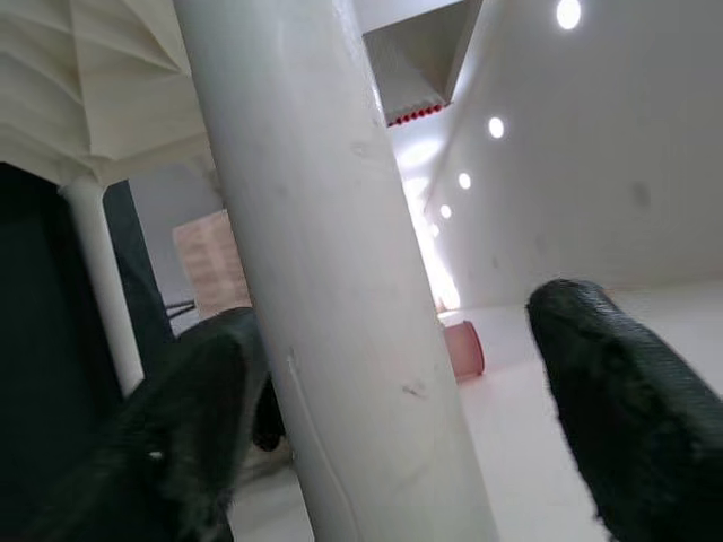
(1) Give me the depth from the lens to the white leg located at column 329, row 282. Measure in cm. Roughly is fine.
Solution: Roughly 8 cm.
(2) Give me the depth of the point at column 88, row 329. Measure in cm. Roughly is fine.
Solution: Roughly 56 cm.
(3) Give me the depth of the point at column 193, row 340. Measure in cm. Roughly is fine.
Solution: Roughly 8 cm.
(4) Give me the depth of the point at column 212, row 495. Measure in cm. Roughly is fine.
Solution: Roughly 7 cm.
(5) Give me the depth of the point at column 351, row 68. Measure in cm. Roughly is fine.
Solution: Roughly 8 cm.
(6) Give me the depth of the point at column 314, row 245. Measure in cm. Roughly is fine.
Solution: Roughly 8 cm.
